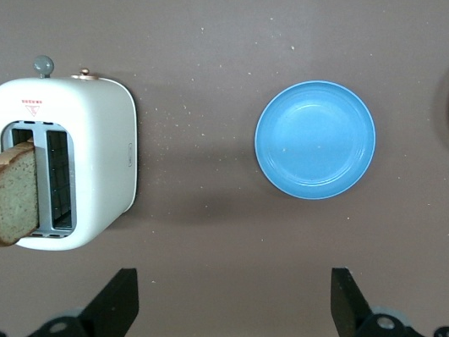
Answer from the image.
more remote of the toaster and the blue plate: The blue plate
the blue plate width across: 198 millimetres
the tan bread slice near (x=10, y=185) depth value: 363 millimetres
